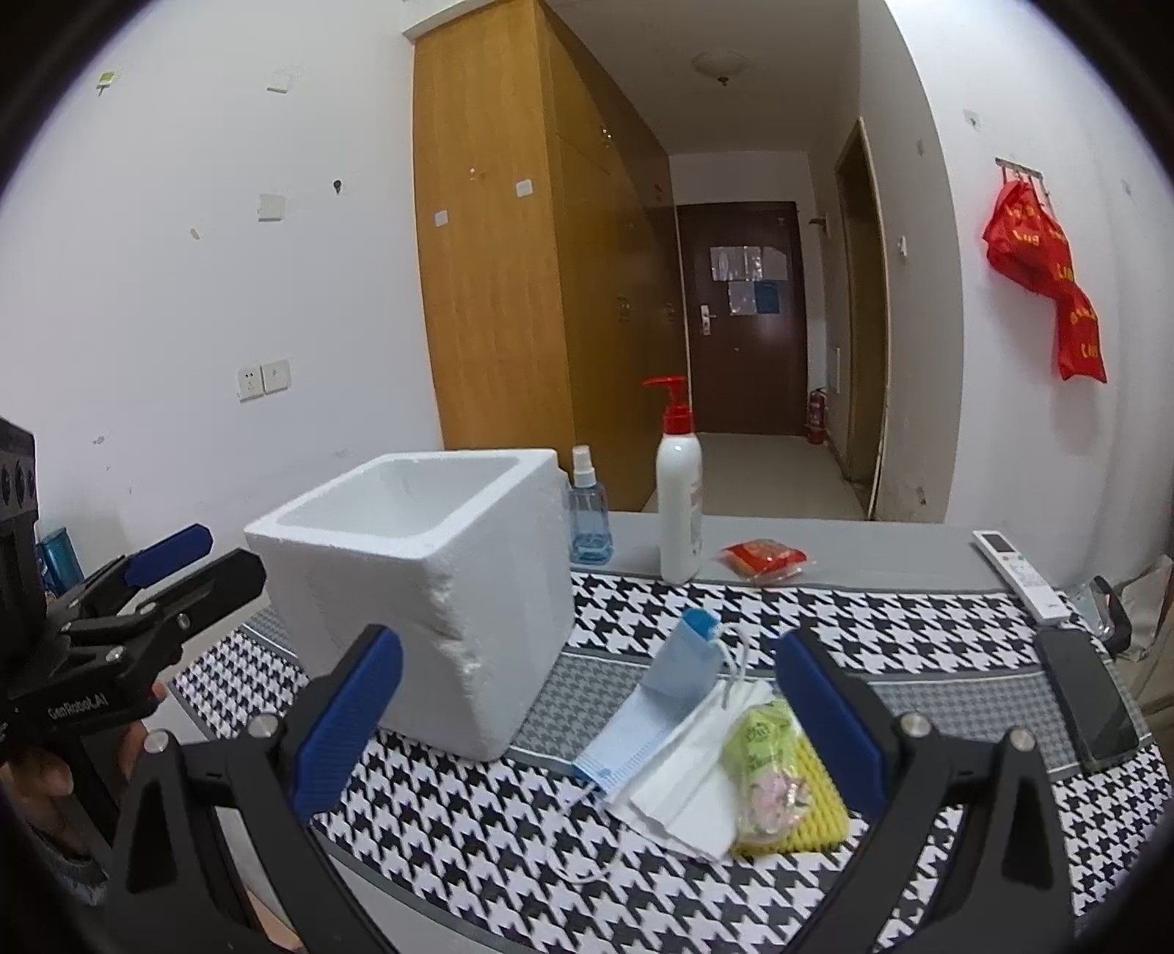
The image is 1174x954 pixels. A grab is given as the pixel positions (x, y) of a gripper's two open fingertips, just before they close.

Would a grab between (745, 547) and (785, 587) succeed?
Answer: Yes

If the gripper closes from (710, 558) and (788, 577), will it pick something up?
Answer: No

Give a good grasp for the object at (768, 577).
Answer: [[737, 578], [810, 564]]

